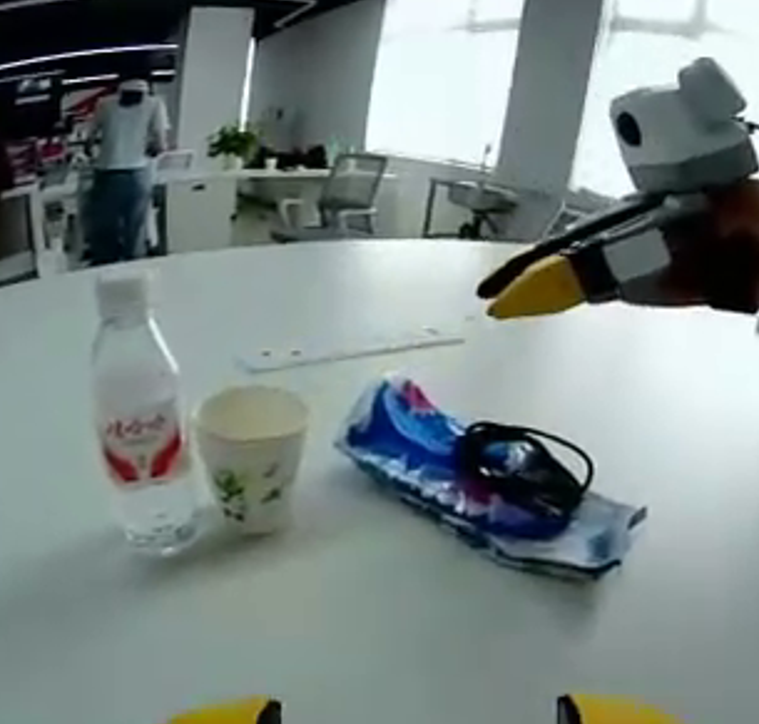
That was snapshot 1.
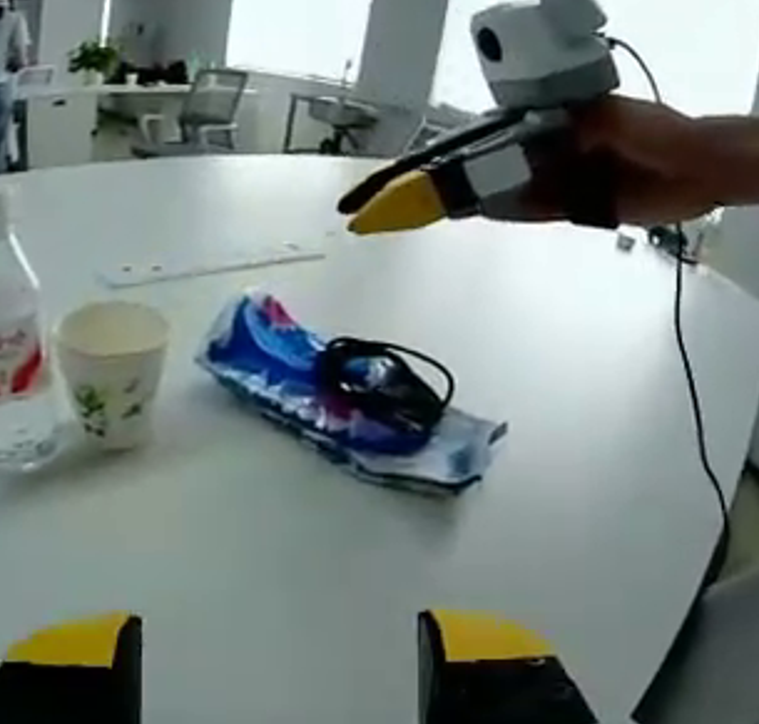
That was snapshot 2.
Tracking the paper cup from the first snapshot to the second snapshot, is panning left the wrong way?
no

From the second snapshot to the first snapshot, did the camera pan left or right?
left

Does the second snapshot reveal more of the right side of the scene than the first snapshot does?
yes

